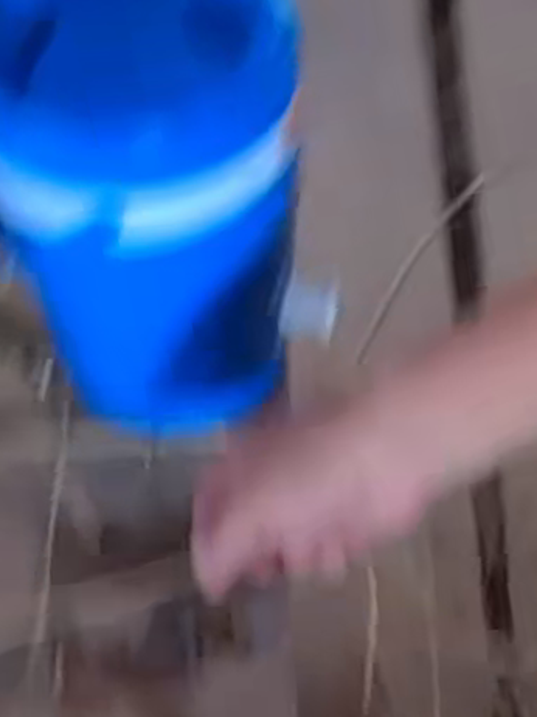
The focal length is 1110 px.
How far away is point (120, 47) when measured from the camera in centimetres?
55.6

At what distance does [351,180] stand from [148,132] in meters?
1.373

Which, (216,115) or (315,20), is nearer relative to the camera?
(216,115)

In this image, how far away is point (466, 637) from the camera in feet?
4.006

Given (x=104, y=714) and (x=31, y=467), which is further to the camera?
(x=31, y=467)

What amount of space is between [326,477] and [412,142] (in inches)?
58.05

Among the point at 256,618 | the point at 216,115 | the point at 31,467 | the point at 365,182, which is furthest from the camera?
the point at 365,182

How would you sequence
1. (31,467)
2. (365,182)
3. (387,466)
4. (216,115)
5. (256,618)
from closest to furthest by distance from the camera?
(387,466) < (216,115) < (256,618) < (31,467) < (365,182)

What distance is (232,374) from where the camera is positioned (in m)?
0.685

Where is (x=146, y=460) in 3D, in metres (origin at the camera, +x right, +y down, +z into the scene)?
(-0.076, 0.064, 0.692)

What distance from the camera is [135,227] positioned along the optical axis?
535 millimetres

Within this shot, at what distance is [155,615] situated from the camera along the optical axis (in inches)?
23.13

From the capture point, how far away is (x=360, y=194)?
1888 mm

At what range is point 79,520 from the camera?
0.694 meters

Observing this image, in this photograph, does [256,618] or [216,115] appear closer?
[216,115]

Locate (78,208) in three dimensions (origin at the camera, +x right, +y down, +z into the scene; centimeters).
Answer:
(-8.9, -7.0, 53.1)

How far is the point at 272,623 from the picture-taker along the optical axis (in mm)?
605

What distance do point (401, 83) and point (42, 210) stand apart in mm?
1435

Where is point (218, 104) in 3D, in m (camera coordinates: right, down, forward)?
(-0.024, -0.120, 0.542)

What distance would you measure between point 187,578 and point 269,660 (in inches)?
2.80

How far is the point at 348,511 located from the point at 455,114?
5.019 feet

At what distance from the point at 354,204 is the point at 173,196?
1390 mm

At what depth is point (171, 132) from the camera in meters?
0.536
